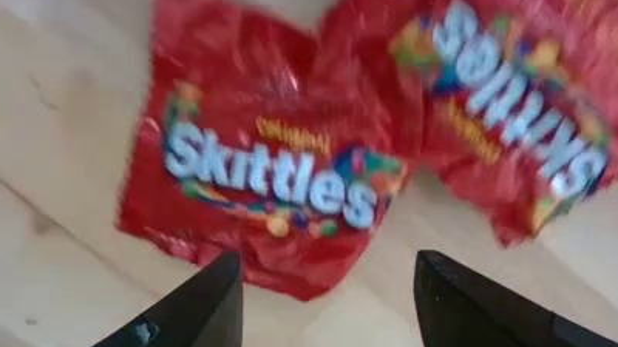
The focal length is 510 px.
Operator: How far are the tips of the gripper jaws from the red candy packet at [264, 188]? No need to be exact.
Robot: 3 centimetres
